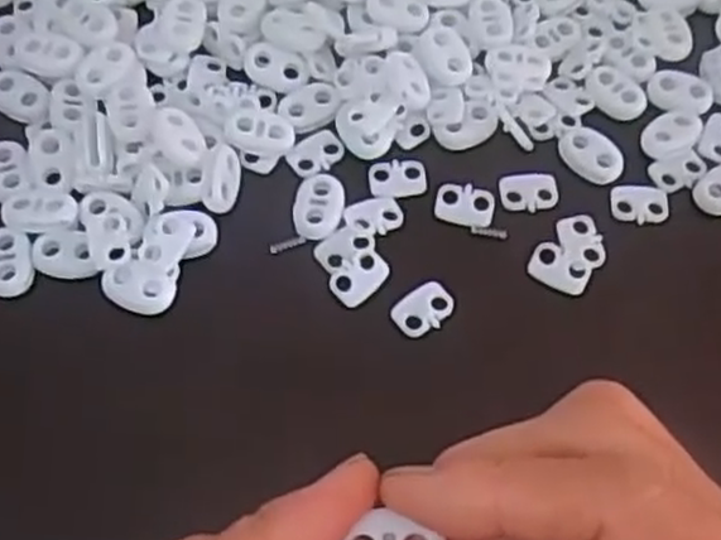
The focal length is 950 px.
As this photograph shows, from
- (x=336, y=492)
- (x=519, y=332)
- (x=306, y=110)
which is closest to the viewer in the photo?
(x=336, y=492)

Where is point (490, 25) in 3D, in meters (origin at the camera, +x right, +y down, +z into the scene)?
(0.045, -0.085, 0.331)

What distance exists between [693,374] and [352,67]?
149 mm

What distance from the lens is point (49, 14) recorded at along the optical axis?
0.33 metres

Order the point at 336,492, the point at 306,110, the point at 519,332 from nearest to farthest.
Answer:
the point at 336,492 < the point at 519,332 < the point at 306,110

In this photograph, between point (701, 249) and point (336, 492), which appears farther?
point (701, 249)

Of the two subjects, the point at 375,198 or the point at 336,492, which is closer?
the point at 336,492

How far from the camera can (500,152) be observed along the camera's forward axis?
12.40 inches

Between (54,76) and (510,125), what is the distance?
0.15 metres

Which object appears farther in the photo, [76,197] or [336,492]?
[76,197]

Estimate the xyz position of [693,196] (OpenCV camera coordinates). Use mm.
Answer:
(109, -24, 309)

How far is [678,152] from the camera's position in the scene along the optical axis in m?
0.31

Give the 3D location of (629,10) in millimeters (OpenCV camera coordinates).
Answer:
(96, -93, 339)

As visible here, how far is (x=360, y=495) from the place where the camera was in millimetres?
188

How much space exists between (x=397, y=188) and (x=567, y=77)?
74 mm

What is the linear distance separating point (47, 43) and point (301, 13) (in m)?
0.09

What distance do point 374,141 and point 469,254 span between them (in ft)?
0.16

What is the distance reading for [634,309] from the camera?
0.958 feet

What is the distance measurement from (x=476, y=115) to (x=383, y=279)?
6.7 centimetres

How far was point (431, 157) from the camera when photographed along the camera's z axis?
1.034ft

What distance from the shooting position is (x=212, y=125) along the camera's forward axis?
0.31m

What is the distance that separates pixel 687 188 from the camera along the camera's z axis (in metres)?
0.31

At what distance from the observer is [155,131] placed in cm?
30.1
